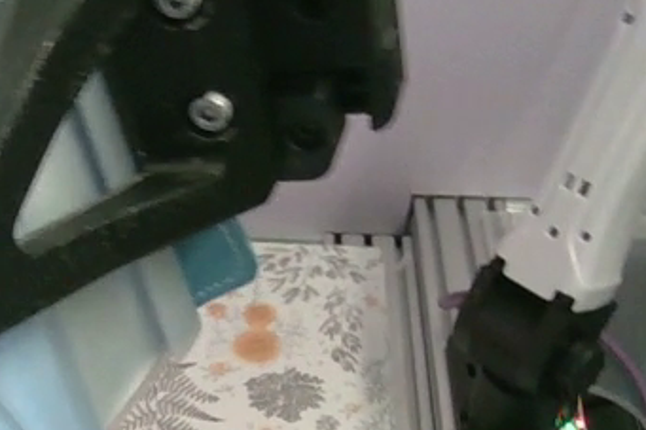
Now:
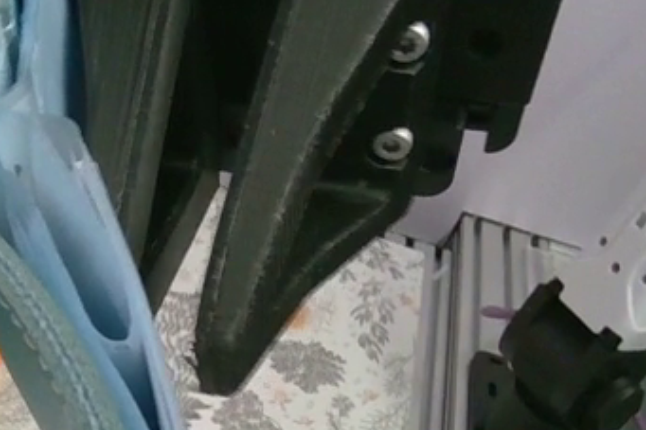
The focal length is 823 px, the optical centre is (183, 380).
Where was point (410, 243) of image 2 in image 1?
[368, 241]
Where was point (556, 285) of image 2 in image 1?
[497, 262]
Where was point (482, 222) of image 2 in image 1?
[433, 200]
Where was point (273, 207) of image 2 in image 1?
moved
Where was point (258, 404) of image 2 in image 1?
out of view
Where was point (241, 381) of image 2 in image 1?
moved
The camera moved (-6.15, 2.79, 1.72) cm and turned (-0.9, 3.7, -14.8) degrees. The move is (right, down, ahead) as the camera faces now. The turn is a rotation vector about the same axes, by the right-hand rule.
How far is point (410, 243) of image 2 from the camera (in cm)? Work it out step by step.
Match in image 1: (368, 241)
Lens distortion: small
With the camera's turn undone = (368, 241) rotated by (0.9, -3.7, 14.8) degrees = (344, 274)
Shift in x = 344 - 410 = -66 px
Pixels from centre = 344 - 183 = 161 px
Depth = (focal length * move right - pixels from centre * move ahead) / shift = (823 * (-6.15) - 161 * 1.72) / (-66) = (-5061.45 - 276.92) / (-66) = -5338.37 / (-66) = 80.9 cm
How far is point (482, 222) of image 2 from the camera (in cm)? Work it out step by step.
Match in image 1: (433, 200)
Lens distortion: small
With the camera's turn undone = (433, 200) rotated by (0.9, -3.7, 14.8) degrees = (416, 252)
Shift in x = 416 - 482 = -66 px
Pixels from centre = 416 - 183 = 233 px
Depth = (focal length * move right - pixels from centre * move ahead) / shift = (823 * (-6.15) - 233 * 1.72) / (-66) = (-5061.45 - 400.76) / (-66) = -5462.21 / (-66) = 82.8 cm
